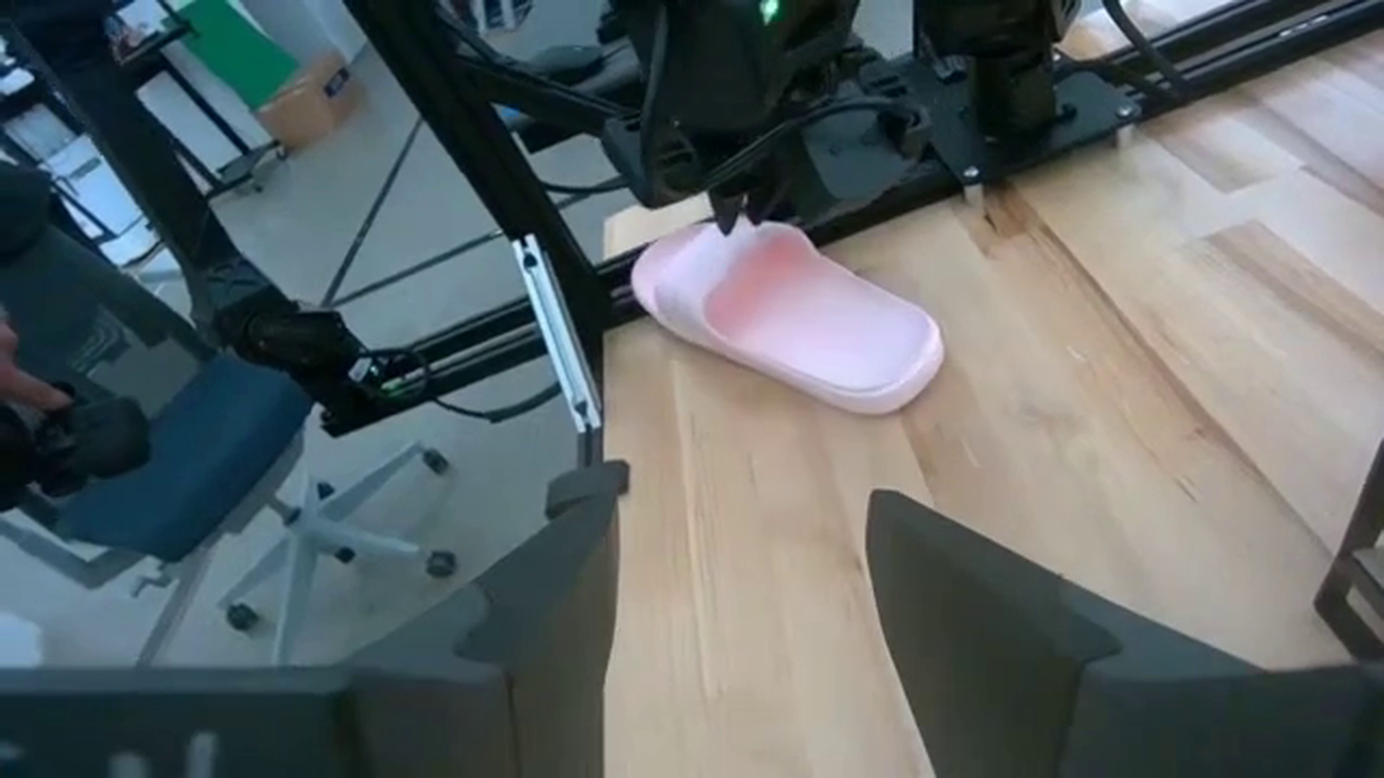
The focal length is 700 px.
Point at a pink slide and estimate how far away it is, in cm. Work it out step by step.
Location: (747, 292)
Opposite edges: (761, 373), (816, 248)
Size in pixels = √((816 − 761)² + (373 − 248)²) = 137 px
Real size ≈ 9.7 cm
Distance from the camera = focal length × real size ÷ size in pixels = 700 × 9.7 ÷ 137 = 49.6 cm
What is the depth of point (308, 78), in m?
5.174
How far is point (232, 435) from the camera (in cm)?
146.5
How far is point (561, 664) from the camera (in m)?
0.070
